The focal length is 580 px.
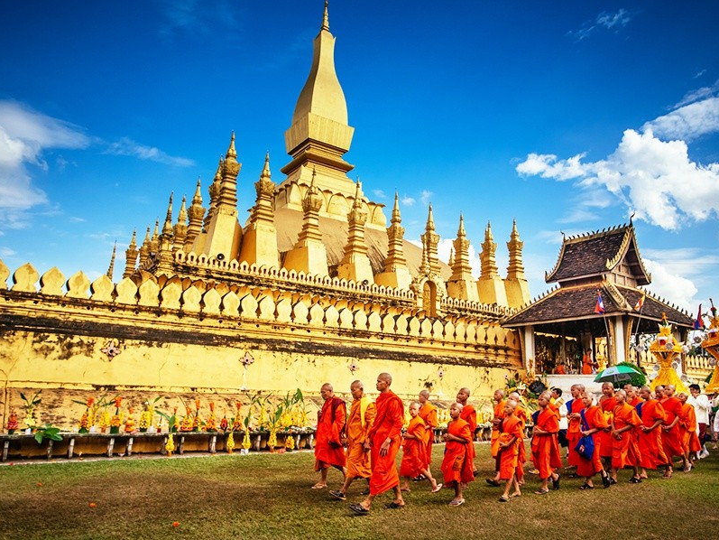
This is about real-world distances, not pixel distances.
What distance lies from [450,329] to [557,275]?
5.14 meters

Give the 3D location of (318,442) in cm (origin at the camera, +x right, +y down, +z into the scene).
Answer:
(-56, 230, 776)

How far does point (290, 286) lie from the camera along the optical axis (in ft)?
65.1

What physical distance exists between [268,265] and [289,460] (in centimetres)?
1169

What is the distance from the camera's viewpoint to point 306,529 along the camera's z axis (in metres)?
5.41

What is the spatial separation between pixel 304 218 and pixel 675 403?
15.1m

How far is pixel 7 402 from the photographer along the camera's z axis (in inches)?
402

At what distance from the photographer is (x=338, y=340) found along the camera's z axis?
49.9ft

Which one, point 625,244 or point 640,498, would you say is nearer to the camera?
point 640,498

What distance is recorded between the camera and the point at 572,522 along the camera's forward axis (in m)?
6.17

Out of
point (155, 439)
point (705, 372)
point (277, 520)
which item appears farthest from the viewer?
point (705, 372)

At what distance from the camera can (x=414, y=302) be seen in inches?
861

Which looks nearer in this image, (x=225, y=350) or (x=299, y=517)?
(x=299, y=517)

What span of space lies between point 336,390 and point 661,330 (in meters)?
8.50

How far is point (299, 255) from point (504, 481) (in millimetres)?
14544

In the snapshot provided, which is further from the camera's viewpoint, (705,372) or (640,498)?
(705,372)

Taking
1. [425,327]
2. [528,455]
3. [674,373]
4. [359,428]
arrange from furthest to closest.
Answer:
[425,327], [674,373], [528,455], [359,428]

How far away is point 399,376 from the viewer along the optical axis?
16.0 metres

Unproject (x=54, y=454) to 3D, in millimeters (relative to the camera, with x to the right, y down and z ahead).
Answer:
(-4702, 2845, 8918)

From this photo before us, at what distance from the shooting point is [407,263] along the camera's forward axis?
28.1 meters

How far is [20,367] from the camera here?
10.9 meters

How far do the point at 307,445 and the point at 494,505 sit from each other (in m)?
5.46

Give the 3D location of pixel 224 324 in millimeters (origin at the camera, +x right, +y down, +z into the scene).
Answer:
(-3154, 1272, 13482)
